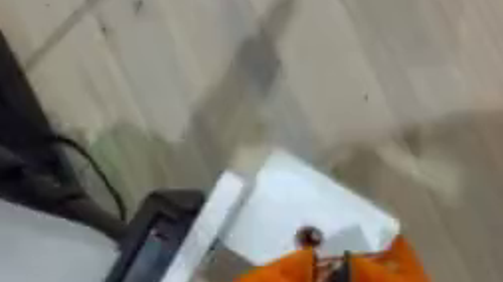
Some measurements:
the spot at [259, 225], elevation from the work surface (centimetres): 18.0
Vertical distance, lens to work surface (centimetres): 42.2
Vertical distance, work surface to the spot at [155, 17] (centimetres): 0.0
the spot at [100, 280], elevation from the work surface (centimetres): 19.8
